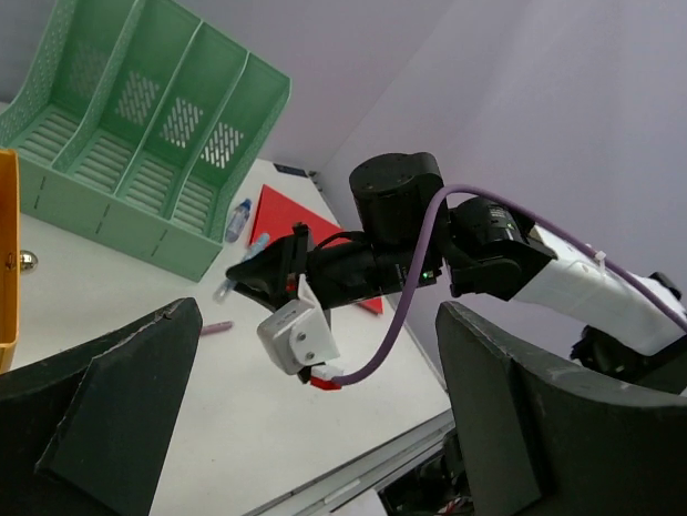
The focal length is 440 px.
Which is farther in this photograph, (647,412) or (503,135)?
(503,135)

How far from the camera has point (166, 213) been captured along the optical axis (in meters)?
0.73

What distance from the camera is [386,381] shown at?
2.660ft

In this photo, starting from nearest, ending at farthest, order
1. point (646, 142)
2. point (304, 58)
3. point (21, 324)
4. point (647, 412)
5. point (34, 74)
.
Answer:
1. point (647, 412)
2. point (21, 324)
3. point (34, 74)
4. point (646, 142)
5. point (304, 58)

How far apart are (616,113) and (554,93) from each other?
0.12 metres

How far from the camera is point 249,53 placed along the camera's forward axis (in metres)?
0.69

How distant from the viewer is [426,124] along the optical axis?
3.342ft

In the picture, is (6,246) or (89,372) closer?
(89,372)

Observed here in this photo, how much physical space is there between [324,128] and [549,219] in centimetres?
57.0

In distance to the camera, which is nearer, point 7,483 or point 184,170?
point 7,483

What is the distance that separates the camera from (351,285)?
1.258ft

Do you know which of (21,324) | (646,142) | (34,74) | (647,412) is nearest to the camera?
(647,412)

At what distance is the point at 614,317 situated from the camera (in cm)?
41.4

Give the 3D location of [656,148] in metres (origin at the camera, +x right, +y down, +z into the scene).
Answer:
(0.529, -0.185, 0.742)

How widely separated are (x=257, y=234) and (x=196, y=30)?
0.36 meters

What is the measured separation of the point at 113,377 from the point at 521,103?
95.1cm

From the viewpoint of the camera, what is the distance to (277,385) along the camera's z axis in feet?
2.13

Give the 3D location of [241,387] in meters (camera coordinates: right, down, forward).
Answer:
(-0.144, 0.183, 0.607)

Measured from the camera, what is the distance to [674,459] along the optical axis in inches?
2.01

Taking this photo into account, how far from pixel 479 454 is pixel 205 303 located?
0.61 meters

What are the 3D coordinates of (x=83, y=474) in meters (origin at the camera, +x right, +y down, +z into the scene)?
(-0.050, 0.042, 0.082)

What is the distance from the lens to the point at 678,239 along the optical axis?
0.72 m

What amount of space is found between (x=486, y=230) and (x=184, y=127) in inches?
24.21
